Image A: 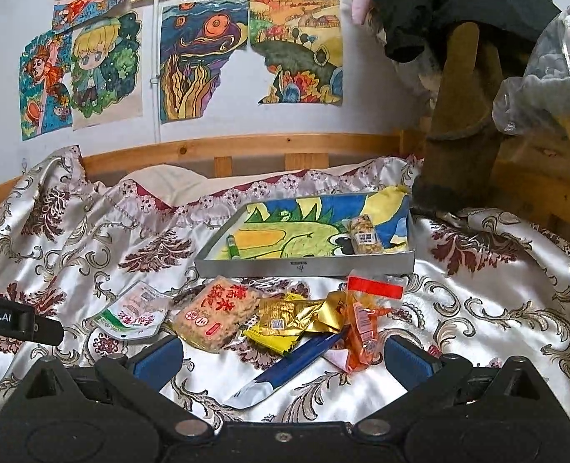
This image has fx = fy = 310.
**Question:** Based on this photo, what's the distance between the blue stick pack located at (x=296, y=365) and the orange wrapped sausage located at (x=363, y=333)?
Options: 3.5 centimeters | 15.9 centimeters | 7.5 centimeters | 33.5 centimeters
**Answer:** 7.5 centimeters

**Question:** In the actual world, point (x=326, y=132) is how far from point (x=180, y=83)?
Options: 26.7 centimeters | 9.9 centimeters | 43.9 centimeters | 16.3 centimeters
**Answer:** 43.9 centimeters

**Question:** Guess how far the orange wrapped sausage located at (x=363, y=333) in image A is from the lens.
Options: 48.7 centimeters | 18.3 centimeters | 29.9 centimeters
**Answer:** 29.9 centimeters

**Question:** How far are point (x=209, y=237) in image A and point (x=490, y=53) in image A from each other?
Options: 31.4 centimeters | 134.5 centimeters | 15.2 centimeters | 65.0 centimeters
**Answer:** 65.0 centimeters

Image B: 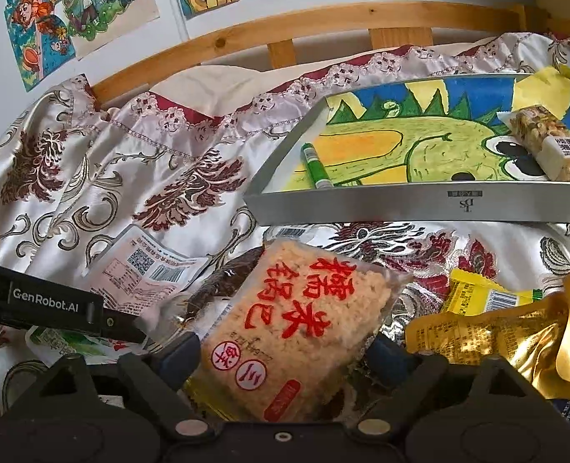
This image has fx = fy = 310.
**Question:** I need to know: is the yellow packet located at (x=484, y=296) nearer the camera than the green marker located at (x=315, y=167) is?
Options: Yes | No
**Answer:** Yes

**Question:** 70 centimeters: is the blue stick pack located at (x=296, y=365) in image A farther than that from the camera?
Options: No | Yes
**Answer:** No

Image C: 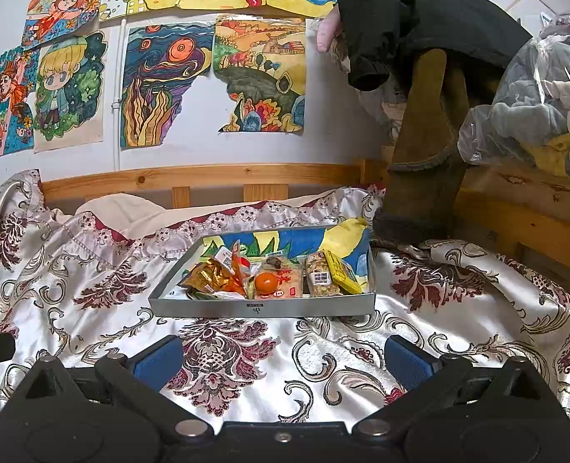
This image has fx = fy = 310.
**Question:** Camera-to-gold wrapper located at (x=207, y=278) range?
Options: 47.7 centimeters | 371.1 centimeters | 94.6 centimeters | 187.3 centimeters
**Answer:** 47.7 centimeters

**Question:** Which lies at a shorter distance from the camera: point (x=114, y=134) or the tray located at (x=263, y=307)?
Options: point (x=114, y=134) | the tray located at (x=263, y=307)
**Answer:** the tray located at (x=263, y=307)

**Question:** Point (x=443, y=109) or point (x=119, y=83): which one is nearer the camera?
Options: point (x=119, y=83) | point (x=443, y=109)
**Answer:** point (x=443, y=109)

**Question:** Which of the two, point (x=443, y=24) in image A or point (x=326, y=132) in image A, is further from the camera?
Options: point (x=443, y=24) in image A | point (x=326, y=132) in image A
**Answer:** point (x=326, y=132) in image A

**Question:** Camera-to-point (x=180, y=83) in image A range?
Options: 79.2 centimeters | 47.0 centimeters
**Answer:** 79.2 centimeters

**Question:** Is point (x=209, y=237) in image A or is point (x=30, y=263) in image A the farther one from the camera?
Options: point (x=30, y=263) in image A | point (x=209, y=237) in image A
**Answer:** point (x=209, y=237) in image A

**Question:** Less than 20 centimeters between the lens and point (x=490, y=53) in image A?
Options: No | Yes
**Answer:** No

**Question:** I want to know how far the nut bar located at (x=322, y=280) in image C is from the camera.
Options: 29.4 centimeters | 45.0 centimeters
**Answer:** 45.0 centimeters

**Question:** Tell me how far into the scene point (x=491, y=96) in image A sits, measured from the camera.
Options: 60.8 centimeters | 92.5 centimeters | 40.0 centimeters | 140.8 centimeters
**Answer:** 40.0 centimeters

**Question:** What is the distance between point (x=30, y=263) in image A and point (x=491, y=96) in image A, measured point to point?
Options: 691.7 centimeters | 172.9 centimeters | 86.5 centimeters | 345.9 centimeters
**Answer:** 86.5 centimeters

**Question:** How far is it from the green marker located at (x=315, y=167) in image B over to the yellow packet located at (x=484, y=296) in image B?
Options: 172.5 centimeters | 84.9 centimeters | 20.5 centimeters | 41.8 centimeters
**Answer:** 20.5 centimeters

